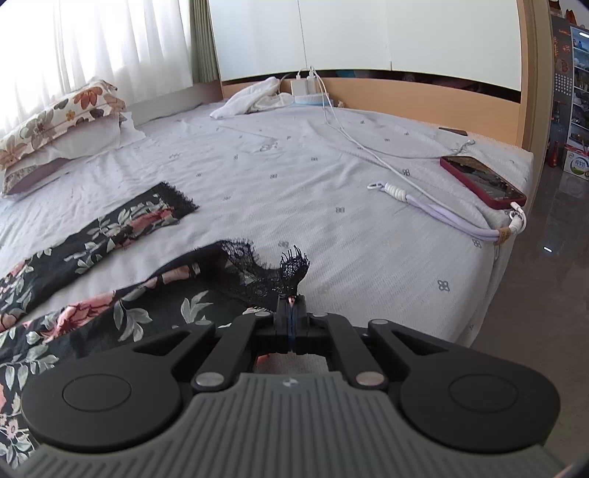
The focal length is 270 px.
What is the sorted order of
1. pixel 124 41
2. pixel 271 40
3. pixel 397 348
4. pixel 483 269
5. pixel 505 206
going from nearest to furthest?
pixel 397 348 → pixel 483 269 → pixel 505 206 → pixel 271 40 → pixel 124 41

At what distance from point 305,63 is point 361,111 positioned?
0.377 meters

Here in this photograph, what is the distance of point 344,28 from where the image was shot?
2.252 ft

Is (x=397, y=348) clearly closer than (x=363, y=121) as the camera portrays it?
Yes

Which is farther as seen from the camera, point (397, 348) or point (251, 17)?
point (251, 17)

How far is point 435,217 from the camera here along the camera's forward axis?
27.9 cm

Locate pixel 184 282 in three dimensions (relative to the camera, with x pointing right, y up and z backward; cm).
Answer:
(-9.8, -4.3, -23.9)

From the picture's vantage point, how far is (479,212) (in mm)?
278

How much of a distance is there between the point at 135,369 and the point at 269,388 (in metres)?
0.034

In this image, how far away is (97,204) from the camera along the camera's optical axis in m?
0.484

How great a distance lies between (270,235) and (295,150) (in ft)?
0.876

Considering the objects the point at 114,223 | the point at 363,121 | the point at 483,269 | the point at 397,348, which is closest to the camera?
the point at 397,348

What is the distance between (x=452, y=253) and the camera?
0.232 meters

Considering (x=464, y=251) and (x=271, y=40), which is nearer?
(x=464, y=251)

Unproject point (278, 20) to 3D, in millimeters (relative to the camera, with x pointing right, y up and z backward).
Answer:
(-50, 865, -853)

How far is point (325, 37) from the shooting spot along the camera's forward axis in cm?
76.0

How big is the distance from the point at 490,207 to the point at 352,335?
0.324 metres

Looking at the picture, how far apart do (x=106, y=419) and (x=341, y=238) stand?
259 mm

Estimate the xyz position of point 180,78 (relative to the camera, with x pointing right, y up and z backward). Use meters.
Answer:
(-0.678, 0.961, -1.393)

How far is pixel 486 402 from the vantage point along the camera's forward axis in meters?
0.040

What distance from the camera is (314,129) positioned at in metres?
0.602

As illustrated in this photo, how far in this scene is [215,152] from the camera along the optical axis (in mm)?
594

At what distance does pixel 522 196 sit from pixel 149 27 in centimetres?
186.8
